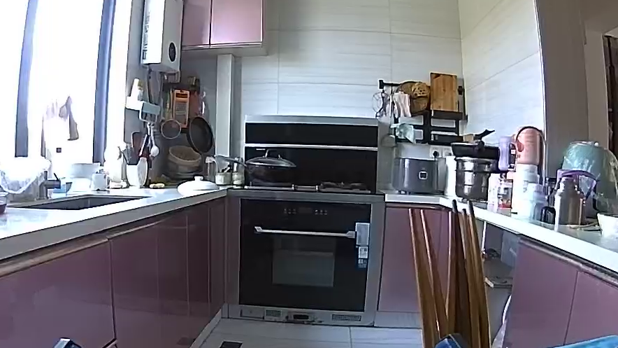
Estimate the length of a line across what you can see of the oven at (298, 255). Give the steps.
Real size ≈ 82.9 cm
Edges: (238, 252), (379, 261)
Size in the image = √((379 - 238)² + (261 - 252)²) = 141 px
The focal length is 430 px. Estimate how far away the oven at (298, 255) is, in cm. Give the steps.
Distance = focal length · real size / size in the image = 430 · 82.9 / 141 = 252.8 cm
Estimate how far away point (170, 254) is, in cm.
166.9
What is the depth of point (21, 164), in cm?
143.9
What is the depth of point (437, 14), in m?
2.695
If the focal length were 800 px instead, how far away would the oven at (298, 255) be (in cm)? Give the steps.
Distance = focal length · real size / size in the image = 800 · 82.9 / 141 = 470.4 cm
